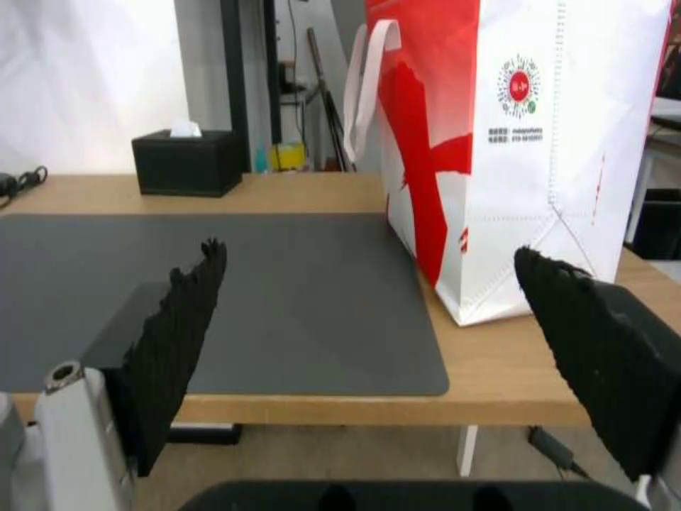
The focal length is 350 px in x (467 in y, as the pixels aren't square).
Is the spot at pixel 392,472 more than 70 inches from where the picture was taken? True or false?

false

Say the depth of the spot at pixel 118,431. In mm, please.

74 millimeters

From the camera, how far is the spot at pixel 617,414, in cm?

8.6 centimeters

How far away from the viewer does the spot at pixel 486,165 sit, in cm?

35.4 centimeters

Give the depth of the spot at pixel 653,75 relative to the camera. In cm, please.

36.0 centimeters

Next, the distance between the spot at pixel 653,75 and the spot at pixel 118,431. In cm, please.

50.6 centimeters

